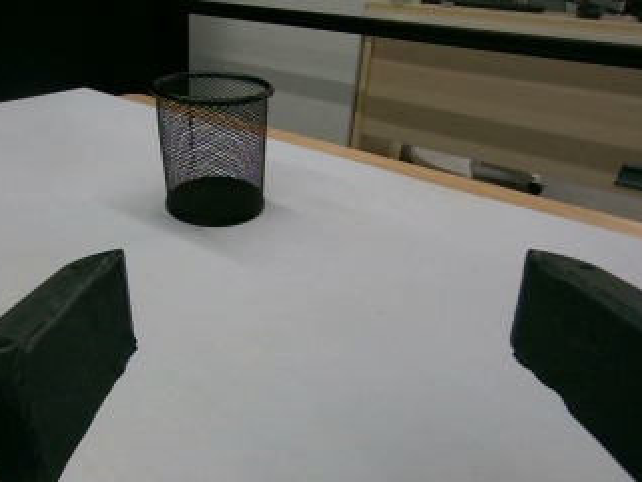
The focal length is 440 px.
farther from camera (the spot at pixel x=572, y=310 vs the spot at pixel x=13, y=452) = spot at pixel x=572, y=310
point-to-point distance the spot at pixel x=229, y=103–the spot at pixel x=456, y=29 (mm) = 925
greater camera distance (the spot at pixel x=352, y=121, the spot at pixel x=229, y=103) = spot at pixel x=352, y=121
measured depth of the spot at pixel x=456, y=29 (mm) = 1034
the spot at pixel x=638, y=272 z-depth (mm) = 337
